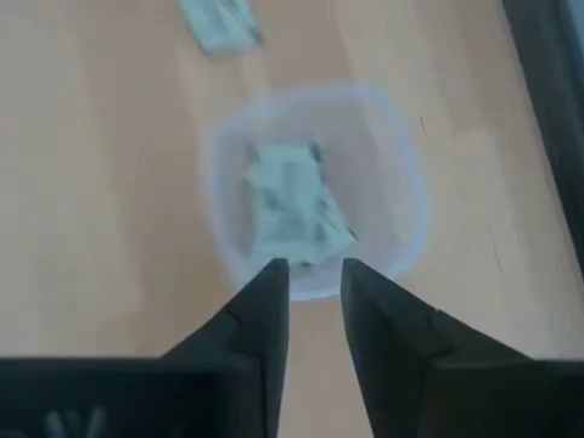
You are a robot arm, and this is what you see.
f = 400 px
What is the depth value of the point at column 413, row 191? 22 cm.
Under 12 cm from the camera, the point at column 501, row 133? Nope.
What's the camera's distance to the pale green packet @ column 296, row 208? 20 cm.
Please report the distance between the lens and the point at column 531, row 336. 22 cm.
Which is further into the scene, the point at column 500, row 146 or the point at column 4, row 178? The point at column 500, row 146.
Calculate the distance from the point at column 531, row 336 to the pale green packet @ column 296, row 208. 15 cm.
